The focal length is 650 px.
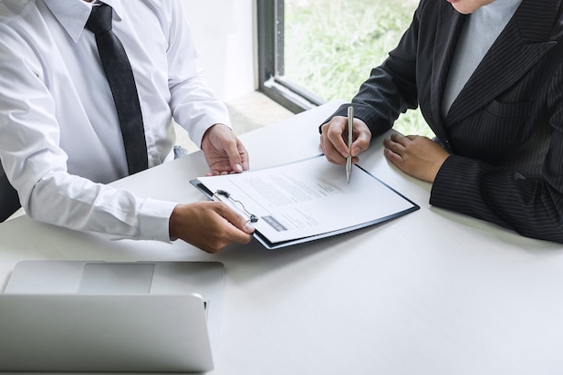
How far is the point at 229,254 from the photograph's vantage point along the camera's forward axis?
125 centimetres

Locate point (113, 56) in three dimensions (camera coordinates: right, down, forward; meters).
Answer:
(-0.38, -0.30, 1.48)

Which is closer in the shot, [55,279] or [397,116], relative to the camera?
[55,279]

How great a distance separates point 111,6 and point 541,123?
0.97 meters

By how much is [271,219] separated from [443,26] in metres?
0.64

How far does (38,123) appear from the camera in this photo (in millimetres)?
1319

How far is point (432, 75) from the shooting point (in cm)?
154

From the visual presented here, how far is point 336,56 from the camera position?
313 centimetres

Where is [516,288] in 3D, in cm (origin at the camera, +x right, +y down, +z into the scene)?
(42, 18, 116)

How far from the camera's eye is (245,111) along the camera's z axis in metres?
3.29

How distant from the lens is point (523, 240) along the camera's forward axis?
1269mm

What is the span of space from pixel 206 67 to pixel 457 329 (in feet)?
7.59

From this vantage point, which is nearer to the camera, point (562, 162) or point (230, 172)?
point (562, 162)

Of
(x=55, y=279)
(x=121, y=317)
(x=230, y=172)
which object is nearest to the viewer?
(x=121, y=317)

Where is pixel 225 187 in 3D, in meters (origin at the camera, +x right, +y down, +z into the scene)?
(-0.12, 0.00, 1.38)

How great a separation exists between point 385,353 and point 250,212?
41cm

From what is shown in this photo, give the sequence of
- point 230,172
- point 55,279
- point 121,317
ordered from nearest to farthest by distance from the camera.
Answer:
point 121,317
point 55,279
point 230,172

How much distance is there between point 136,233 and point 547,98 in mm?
838

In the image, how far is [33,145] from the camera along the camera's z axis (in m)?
1.30

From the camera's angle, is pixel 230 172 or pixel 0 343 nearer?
pixel 0 343

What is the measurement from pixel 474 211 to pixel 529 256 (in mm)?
146

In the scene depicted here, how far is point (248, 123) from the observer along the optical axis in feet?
10.5

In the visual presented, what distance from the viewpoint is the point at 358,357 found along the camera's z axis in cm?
103
